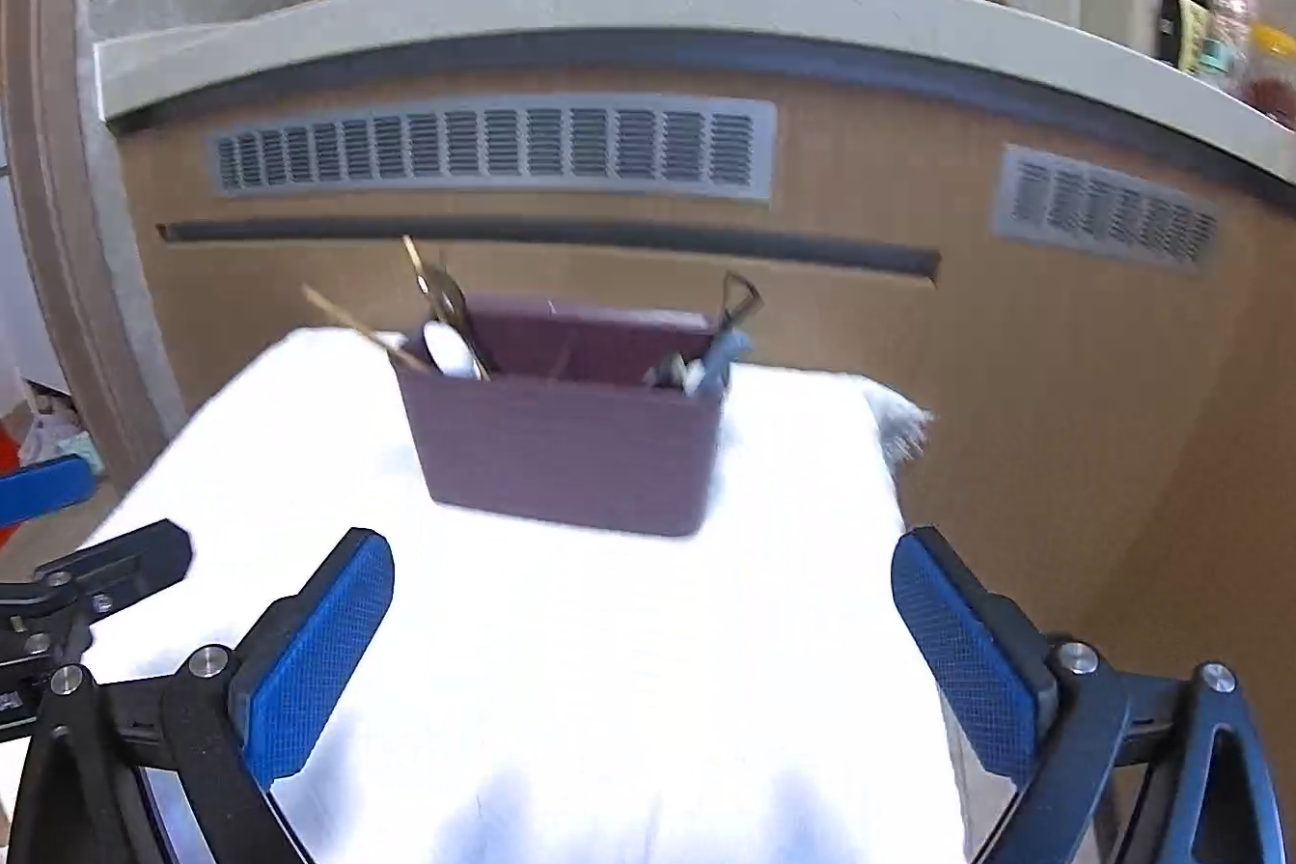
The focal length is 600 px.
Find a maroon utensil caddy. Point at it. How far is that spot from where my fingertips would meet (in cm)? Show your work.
Where the fingertips would meet: pixel (646, 521), depth ≈ 12.9 cm
Maroon utensil caddy: pixel (562, 436), depth ≈ 31.0 cm
Forward = object depth - fingertip depth = 31.0 - 12.9 = 18.1 cm
Right of the fingertips ≈ -4.3 cm
Down from the fingertips ≈ 0.5 cm
Straight-line distance = √(forward² + right² + down²) = √(18.1² + (-4.3)² + 0.5²) = 18.6 cm
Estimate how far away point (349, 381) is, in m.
0.48
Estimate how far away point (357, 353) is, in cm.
52.3
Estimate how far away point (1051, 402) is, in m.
0.49
